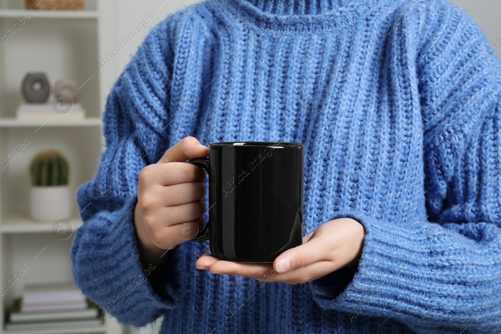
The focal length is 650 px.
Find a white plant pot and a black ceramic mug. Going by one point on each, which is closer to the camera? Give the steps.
White plant pot: at (50, 202), depth ≈ 139.4 cm
Black ceramic mug: at (253, 200), depth ≈ 52.1 cm
Comparison: 52.1 < 139.4
Closer: black ceramic mug
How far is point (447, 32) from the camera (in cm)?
62.8
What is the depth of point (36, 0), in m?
1.357
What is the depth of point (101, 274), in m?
0.664
